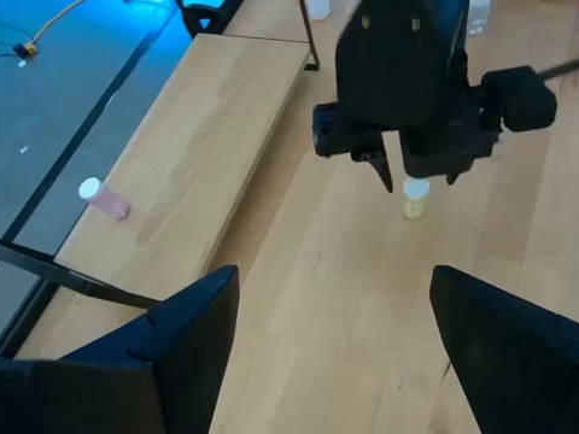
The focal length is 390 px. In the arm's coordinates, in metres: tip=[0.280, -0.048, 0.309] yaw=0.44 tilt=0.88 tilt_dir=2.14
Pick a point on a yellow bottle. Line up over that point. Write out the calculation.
Yellow bottle: pixel (417, 198)
Where the gripper would land: (358, 399)
Offset right in the picture ~ 0.077 m
Offset up in the picture ~ 0.186 m
Picture right, in the arm's axes = (cos(yaw), sin(yaw)) = (cos(0.44), sin(0.44)) = (0.905, 0.426)
Picture up, in the arm's axes = (-sin(yaw), cos(yaw)) = (-0.426, 0.905)
Move = offset right * picture right + offset up * picture up = 0.077 * (0.905, 0.426) + 0.186 * (-0.426, 0.905) = (-0.010, 0.201) m
Goal = tip + move = (0.280, -0.048) + (-0.010, 0.201) = (0.270, 0.153) m
Distance to move = sqrt((-0.010)**2 + 0.201**2) = 0.201 m
Already lined up (within 0.02 m)? 0.201 >= 0.02, so no
